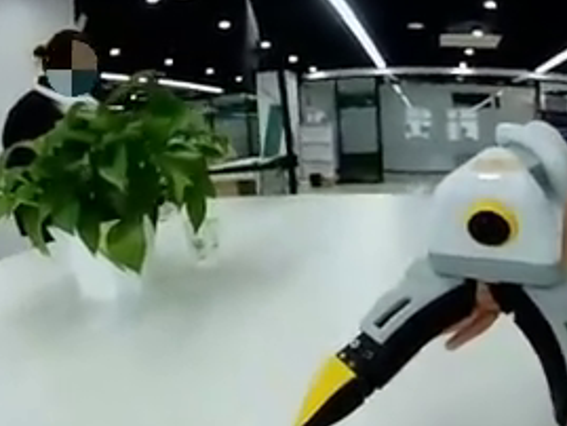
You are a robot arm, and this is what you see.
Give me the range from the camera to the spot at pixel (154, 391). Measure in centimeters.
around 38.3 centimeters

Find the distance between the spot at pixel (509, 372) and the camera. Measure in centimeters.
around 37.4 centimeters

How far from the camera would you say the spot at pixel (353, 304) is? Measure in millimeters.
around 581 millimeters

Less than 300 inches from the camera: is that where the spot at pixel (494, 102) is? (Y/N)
Y

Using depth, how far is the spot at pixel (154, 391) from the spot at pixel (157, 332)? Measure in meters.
around 0.147 meters

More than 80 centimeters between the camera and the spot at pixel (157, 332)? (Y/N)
N

